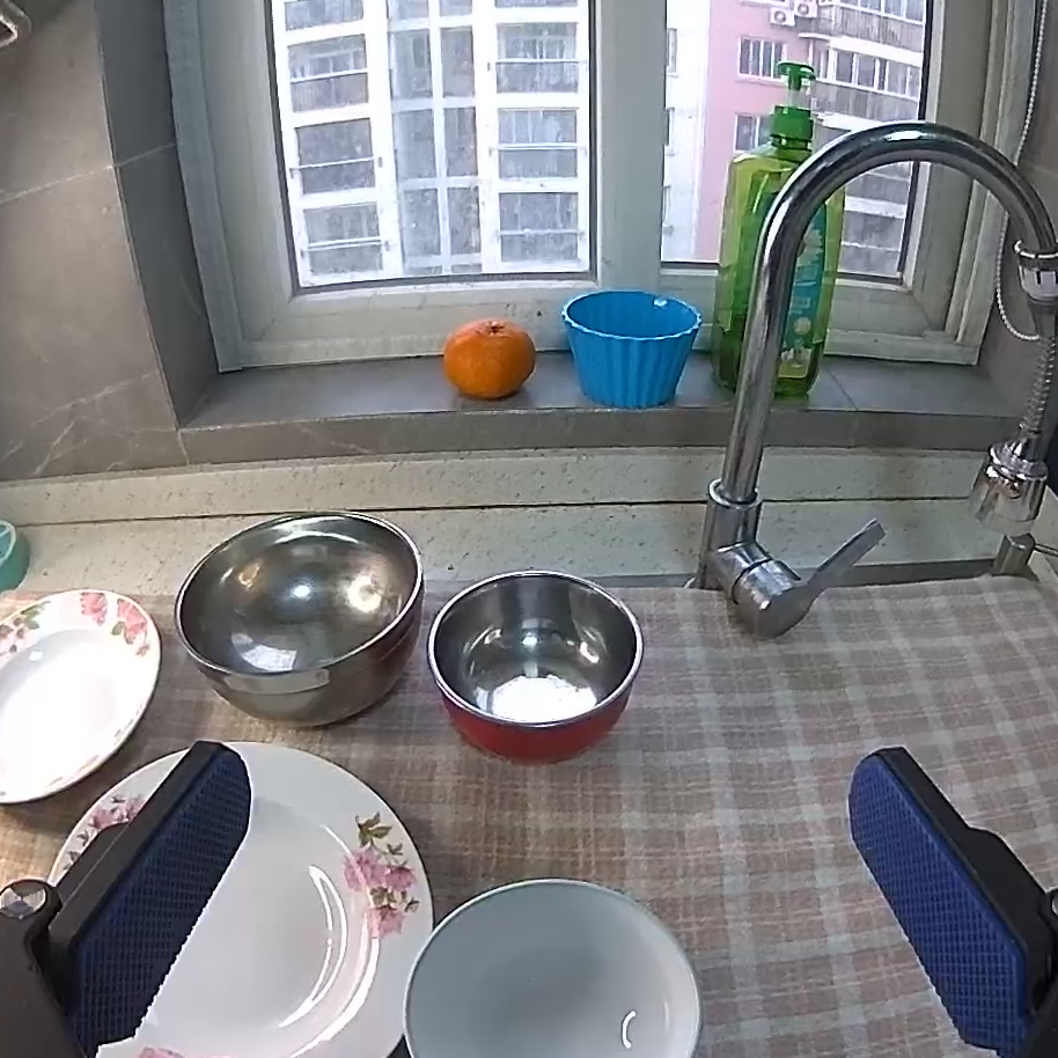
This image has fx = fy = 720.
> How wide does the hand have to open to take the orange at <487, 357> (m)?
0.075 m
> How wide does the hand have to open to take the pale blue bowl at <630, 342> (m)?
0.093 m
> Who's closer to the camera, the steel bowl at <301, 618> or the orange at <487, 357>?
the steel bowl
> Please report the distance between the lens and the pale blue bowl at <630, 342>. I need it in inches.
20.4 in
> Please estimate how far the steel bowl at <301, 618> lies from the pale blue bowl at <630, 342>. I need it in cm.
30.7 cm
